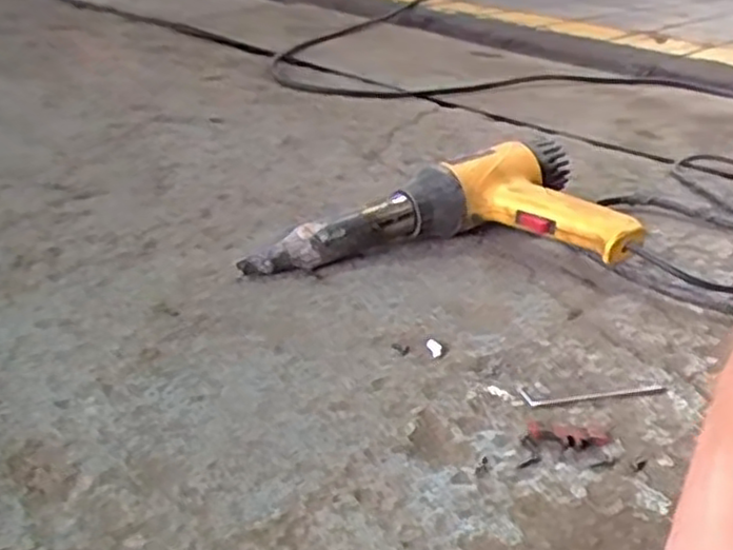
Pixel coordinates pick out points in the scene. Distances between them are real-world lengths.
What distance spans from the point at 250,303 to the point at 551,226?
0.24 metres

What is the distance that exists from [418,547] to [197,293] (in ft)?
0.85

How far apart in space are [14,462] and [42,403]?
47mm

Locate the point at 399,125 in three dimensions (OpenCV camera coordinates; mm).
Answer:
(42, -189, 966)

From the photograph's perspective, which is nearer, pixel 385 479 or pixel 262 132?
pixel 385 479

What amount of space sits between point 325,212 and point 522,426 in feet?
1.11

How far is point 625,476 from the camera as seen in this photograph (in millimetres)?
370

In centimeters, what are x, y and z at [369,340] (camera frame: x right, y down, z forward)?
(0.2, 4.1, 47.2)

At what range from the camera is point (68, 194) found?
68.7 cm

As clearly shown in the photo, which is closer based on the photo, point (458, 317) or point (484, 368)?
point (484, 368)

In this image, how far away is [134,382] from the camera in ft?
1.38

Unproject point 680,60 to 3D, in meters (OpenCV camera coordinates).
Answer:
(0.551, -0.376, 1.330)

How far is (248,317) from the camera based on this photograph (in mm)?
492

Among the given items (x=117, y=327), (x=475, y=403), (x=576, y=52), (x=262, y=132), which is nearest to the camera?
(x=475, y=403)

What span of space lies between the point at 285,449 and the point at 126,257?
256mm

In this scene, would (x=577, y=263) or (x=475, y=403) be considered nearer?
(x=475, y=403)

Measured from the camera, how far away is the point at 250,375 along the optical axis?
17.07 inches

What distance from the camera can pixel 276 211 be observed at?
67.4 centimetres

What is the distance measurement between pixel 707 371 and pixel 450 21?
132.0 cm

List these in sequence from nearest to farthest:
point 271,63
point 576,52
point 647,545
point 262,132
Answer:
point 647,545 < point 262,132 < point 271,63 < point 576,52

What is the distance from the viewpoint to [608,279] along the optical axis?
0.57m

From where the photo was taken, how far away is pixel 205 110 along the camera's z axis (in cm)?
98.3

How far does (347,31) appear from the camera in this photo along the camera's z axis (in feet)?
5.05
